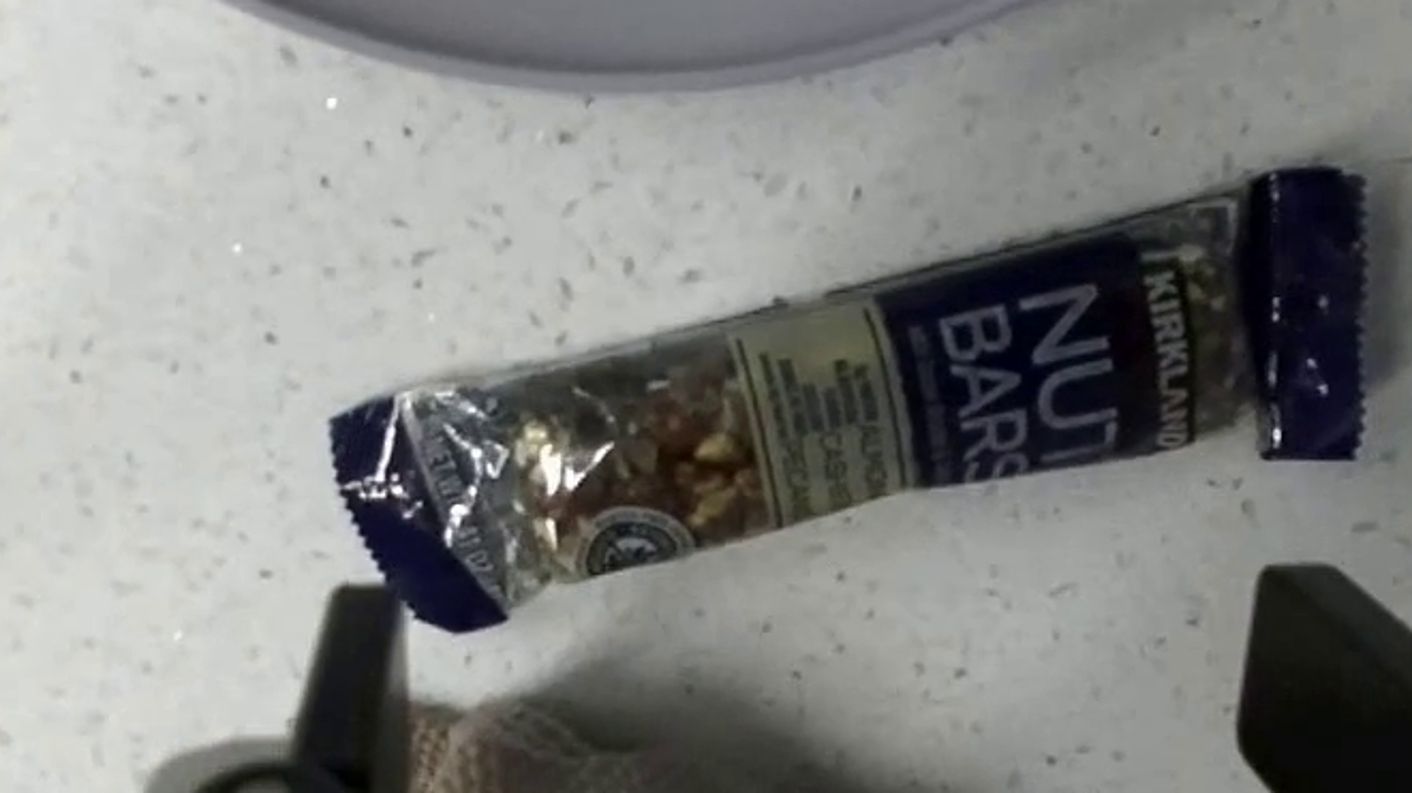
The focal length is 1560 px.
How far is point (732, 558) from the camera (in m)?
0.271
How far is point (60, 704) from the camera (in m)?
0.280
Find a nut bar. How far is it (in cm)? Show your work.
Location: (1057, 353)
Edge pixels: (348, 503), (1362, 305)
Span in pixels = √((1362 - 348)² + (503 - 305)²) = 1033 px
Actual span ≈ 16.2 cm
Depth = focal length · actual span / span in pixels = 1560 · 16.2 / 1033 = 24.5 cm
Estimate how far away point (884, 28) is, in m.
0.222
